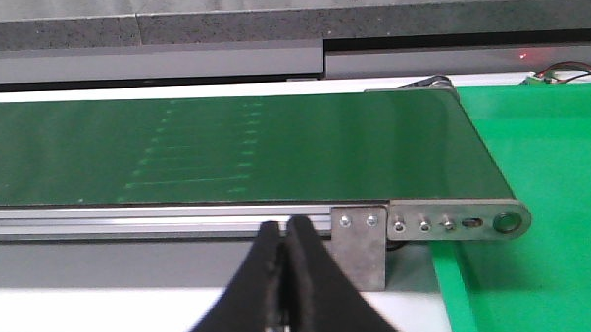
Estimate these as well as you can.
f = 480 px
Give me the in-plane correction for aiming the gripper at the green tray at (520, 297). Report lengths in millimeters. Reply in plain English. -> 145 mm to the right and 137 mm down, roughly.
Does the green conveyor belt at (403, 144) appear on the left or right relative to the tool tip? Reply in plain English. -> Right!
What's the z-distance of the green conveyor belt at (403, 144) from the camera in millimeters? Reply in plain English. -> 341 mm from the camera.
How far forward is the green tray at (520, 297), measured from the fingertips along where the gripper points in millimeters? Reply in plain English. -> Close to 150 mm.
